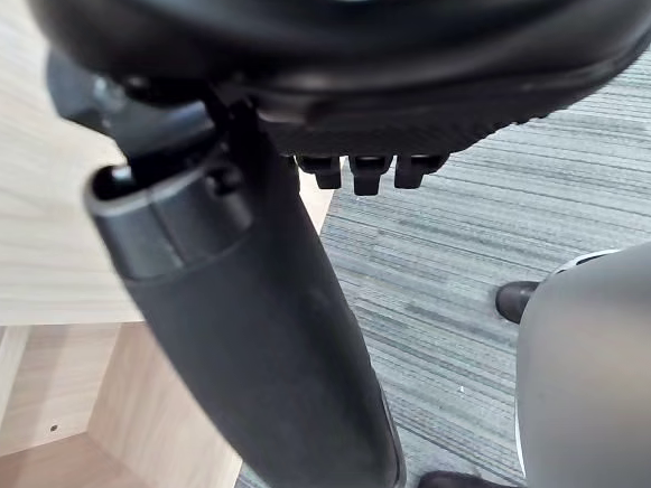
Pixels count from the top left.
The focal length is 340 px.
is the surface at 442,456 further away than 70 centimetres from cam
nope

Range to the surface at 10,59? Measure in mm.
about 212 millimetres

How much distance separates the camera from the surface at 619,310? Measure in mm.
about 122 millimetres

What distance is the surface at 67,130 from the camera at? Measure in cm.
about 25.2 centimetres

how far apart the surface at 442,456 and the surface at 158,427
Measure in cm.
about 54.4 centimetres

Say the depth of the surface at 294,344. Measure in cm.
about 6.4 centimetres

